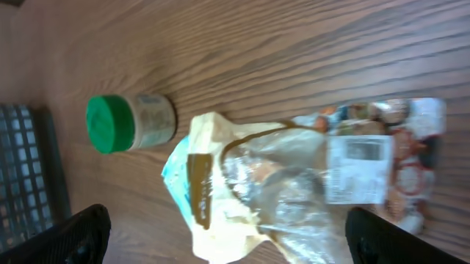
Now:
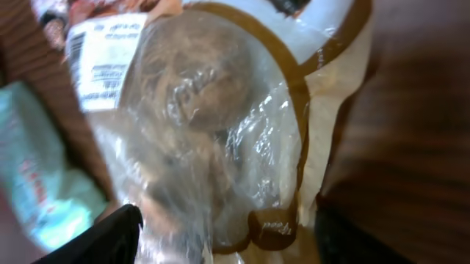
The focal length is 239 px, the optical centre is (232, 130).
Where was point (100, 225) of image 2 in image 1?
on the gripper
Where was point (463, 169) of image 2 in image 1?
out of view
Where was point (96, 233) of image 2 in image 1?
on the gripper
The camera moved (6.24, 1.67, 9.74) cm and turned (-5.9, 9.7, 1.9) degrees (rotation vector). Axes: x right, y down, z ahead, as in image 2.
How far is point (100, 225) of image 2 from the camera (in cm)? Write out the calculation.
In image 1: it moves with the camera, so can't triangulate
Depth ≈ 7.2 cm
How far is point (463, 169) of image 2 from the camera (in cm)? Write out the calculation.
In image 1: out of view, so can't triangulate
Depth ≈ 7.3 cm
